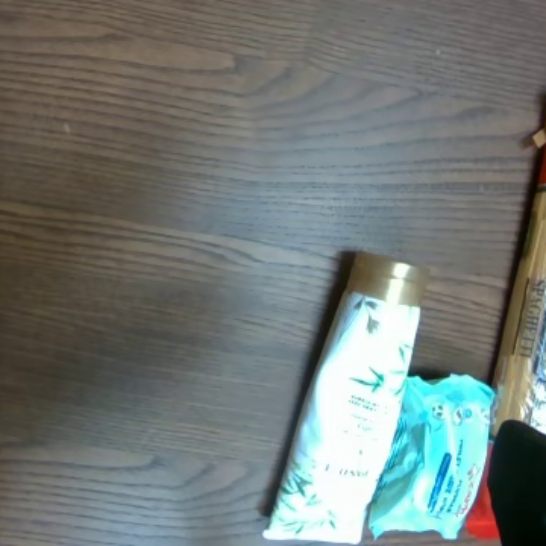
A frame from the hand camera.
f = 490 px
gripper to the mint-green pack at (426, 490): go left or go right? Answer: Looks like right.
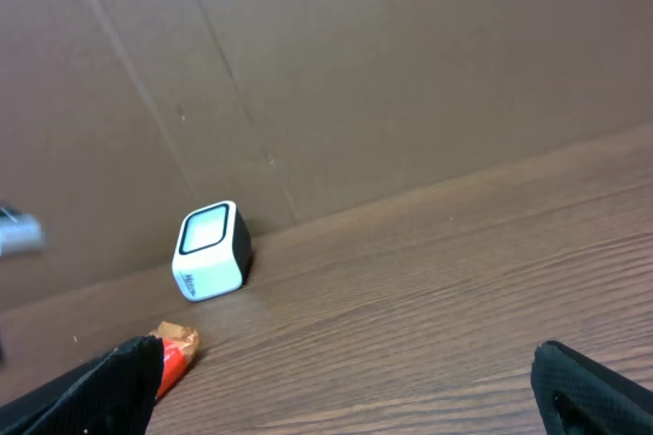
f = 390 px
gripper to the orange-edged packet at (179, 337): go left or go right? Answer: Looks like left.
